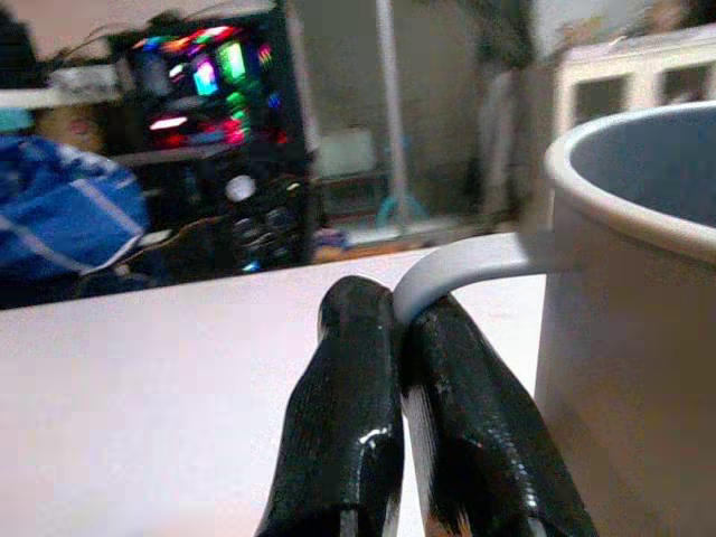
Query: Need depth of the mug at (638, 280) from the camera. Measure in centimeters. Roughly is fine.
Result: 7 cm.
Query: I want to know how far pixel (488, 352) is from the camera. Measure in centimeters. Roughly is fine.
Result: 7 cm.
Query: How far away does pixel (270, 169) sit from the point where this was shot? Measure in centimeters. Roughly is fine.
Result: 96 cm.
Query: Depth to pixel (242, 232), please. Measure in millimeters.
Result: 853 mm.
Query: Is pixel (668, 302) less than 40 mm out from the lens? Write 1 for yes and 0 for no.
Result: 0
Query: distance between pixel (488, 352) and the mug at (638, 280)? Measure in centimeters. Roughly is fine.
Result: 3 cm.
